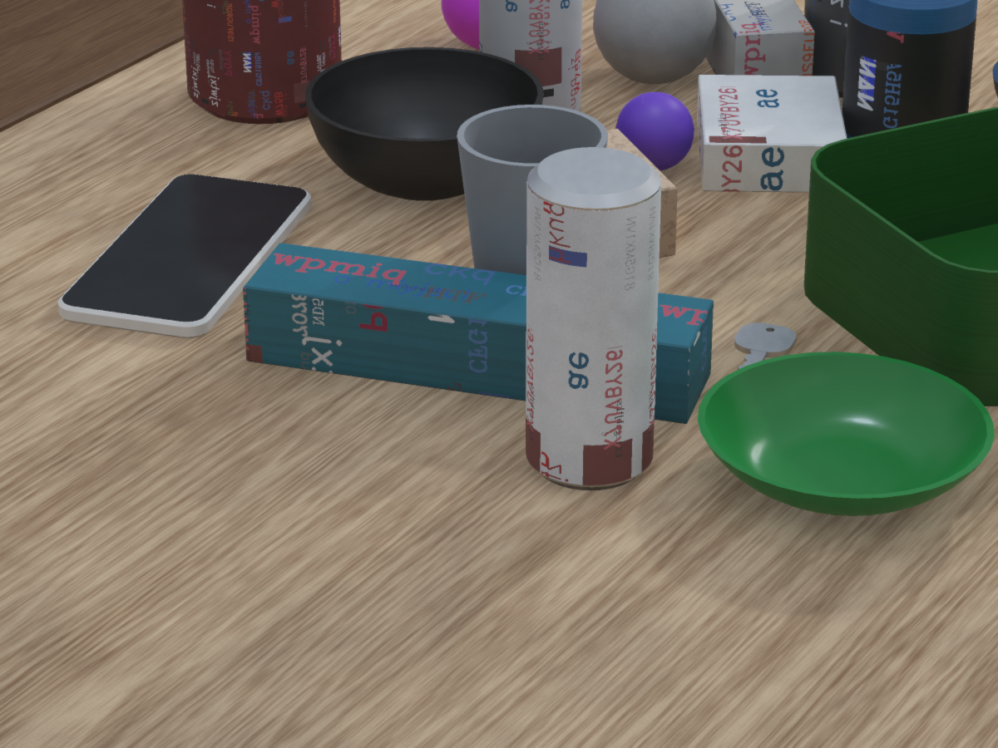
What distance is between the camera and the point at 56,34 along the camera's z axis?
2.742 metres

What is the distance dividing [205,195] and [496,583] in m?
0.366

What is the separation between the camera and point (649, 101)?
1.419 meters

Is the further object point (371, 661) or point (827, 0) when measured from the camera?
point (827, 0)

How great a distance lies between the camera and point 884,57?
4.612ft

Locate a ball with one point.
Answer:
[658,128]

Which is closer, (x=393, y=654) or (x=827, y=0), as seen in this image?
(x=393, y=654)

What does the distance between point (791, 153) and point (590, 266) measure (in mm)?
322

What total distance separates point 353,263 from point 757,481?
235 mm

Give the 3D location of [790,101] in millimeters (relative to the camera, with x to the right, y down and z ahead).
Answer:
(149, -139, 1450)

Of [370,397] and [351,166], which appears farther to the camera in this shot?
[351,166]

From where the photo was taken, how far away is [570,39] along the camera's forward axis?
145.2cm

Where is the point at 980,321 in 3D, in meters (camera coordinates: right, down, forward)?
(0.205, -0.022, 1.207)

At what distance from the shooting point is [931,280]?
1.214m

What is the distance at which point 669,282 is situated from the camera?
133.0 cm

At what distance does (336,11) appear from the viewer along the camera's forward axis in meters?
1.487

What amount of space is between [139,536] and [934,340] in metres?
0.353

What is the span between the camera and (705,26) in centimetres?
150.7
